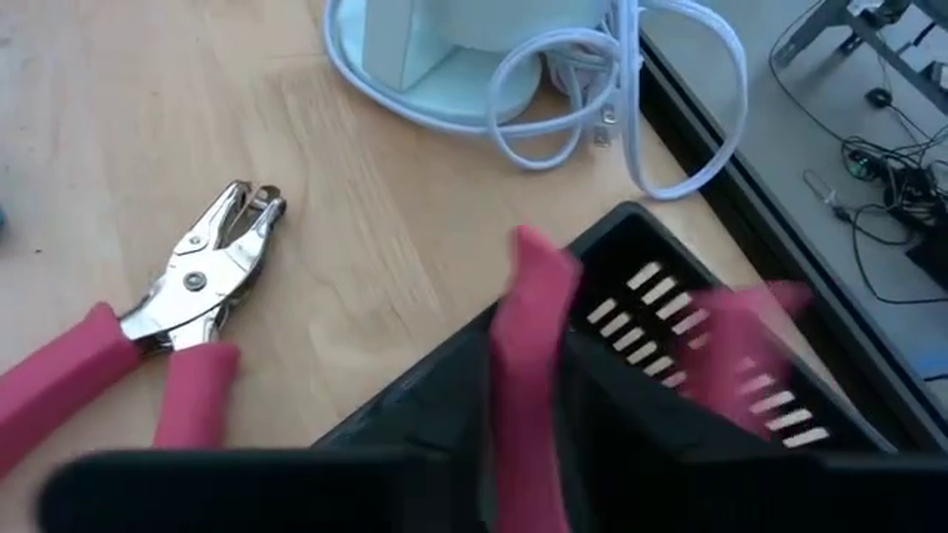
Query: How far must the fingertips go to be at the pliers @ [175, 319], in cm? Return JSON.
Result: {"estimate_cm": 10.5}
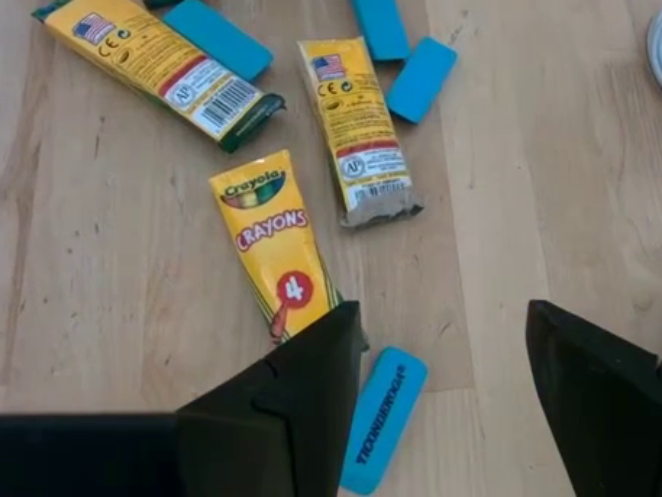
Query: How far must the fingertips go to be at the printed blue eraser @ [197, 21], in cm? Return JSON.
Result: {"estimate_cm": 20.1}
